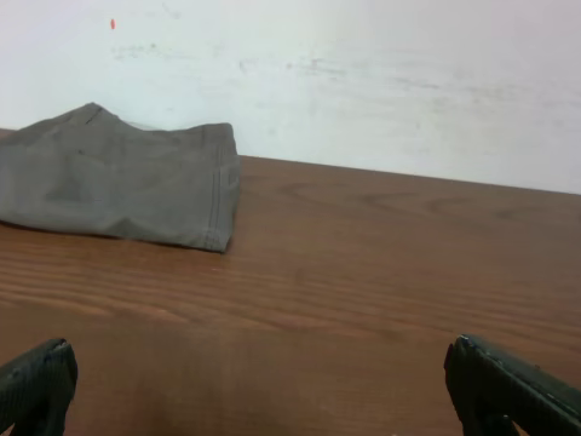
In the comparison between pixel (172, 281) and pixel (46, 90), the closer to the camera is pixel (172, 281).
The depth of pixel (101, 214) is 37.7 centimetres.
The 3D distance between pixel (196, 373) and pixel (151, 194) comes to 21.6 centimetres.
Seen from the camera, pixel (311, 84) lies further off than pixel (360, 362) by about 24.7 centimetres.
